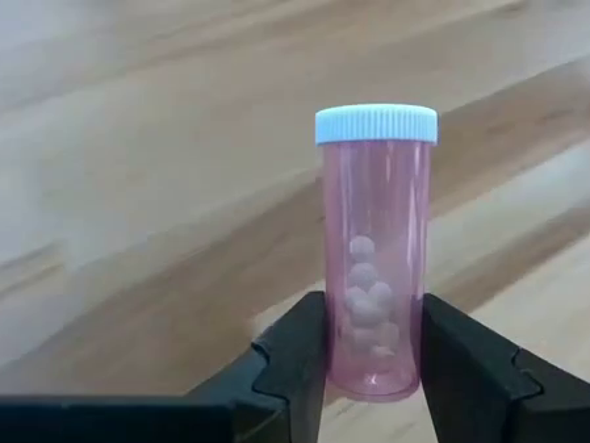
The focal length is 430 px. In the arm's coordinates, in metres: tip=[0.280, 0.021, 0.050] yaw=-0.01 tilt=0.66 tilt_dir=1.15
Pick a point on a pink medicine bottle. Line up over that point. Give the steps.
Pink medicine bottle: pixel (375, 250)
Going straight down, the gripper lands at: (378, 314)
Offset right in the picture ≈ -0.008 m
Offset up in the picture ≈ 0.012 m
Picture right, in the arm's axes = (cos(yaw), sin(yaw)) = (cos(-0.01), sin(-0.01)) = (1.000, -0.010)
Picture up, in the arm's axes = (-sin(yaw), cos(yaw)) = (0.010, 1.000)
Move = offset right × picture right + offset up × picture up = -0.008 × (1.000, -0.010) + 0.012 × (0.010, 1.000) = (-0.008, 0.012) m
Target = tip + move = (0.280, 0.021) + (-0.008, 0.012) = (0.272, 0.033) m
Distance to move = √((-0.008)² + 0.012²) = 0.014 m
Already lined up (within 0.02 m)? 0.014 < 0.02, so yes
